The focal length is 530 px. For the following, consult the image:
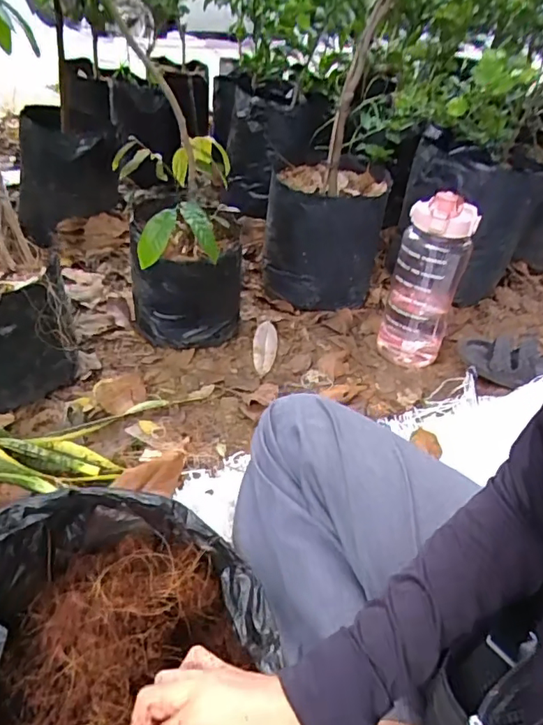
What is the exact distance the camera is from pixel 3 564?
494mm

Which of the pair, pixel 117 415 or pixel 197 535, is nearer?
pixel 197 535

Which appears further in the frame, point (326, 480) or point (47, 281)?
point (47, 281)

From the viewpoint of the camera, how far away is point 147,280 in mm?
866

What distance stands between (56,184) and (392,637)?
1162 mm

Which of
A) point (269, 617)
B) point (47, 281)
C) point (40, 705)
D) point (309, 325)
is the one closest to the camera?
point (40, 705)

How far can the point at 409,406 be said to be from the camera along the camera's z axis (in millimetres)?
862

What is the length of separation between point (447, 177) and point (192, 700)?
1026mm

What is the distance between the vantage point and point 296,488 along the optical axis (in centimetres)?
54.0

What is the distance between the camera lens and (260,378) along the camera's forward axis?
35.31 inches

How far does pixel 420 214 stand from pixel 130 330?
21.19 inches

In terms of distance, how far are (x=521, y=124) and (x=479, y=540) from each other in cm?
108.4

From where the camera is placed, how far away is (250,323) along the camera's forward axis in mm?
1035

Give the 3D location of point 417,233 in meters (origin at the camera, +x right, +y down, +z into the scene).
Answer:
(0.244, -0.216, 0.892)

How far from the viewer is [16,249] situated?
0.749 m

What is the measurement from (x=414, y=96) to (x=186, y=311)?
0.637 meters

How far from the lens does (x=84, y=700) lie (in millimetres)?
413

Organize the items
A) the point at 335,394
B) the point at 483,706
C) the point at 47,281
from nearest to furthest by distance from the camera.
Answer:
the point at 483,706, the point at 47,281, the point at 335,394

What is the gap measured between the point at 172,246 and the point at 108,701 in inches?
24.63

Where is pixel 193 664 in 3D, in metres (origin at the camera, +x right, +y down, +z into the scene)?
(-0.059, 0.228, 0.401)

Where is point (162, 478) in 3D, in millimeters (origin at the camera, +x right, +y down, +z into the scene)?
(-141, 150, 687)

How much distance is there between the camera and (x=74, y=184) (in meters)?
1.203

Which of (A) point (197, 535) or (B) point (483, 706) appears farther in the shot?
(A) point (197, 535)
